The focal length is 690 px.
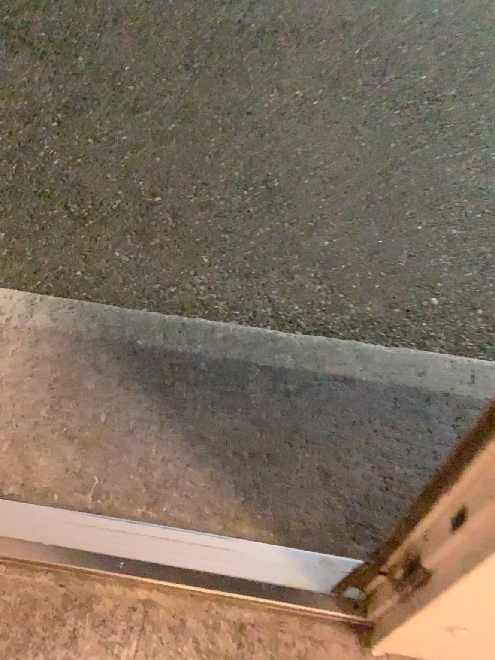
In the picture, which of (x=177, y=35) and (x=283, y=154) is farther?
(x=177, y=35)

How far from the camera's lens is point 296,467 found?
51.8 inches

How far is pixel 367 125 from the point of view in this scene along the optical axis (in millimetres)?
2132

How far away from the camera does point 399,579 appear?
97cm

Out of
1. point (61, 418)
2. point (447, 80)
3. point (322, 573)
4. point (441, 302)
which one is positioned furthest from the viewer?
point (447, 80)

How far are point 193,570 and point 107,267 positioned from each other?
84cm

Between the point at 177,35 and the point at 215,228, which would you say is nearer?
the point at 215,228

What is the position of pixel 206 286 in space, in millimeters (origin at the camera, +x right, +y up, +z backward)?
(-103, 109, -1711)

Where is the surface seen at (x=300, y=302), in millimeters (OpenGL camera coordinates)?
(131, 69, -1720)

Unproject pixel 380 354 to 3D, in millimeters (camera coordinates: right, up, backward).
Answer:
(287, -52, -1491)

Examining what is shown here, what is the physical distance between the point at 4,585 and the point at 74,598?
4.8 inches

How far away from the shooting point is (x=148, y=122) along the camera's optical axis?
2047 millimetres

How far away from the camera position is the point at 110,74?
7.09 ft

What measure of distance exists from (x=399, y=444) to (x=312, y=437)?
170 mm

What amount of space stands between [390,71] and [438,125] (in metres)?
0.30

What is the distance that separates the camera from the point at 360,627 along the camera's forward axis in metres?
1.16

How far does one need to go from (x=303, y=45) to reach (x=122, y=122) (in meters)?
0.73

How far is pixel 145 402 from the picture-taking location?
1.37m

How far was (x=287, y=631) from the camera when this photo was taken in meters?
1.16

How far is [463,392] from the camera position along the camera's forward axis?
1402mm

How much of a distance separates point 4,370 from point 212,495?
1.65 ft

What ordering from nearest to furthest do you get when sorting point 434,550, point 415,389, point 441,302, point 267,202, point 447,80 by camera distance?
point 434,550 < point 415,389 < point 441,302 < point 267,202 < point 447,80

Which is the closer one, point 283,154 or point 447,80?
point 283,154
